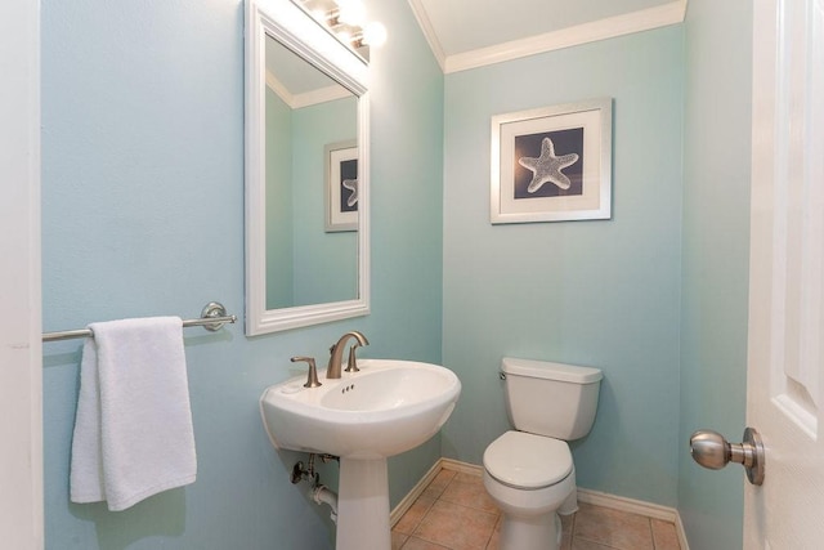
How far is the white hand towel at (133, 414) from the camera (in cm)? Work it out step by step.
Edge pixels: (123, 319), (123, 511)
True size ≈ 38.1 cm
Size in the image = 511 - 319 = 192 px
Focal length ≈ 360 px
Distance = focal length × true size / size in the image = 360 × 38.1 / 192 = 71.4 cm
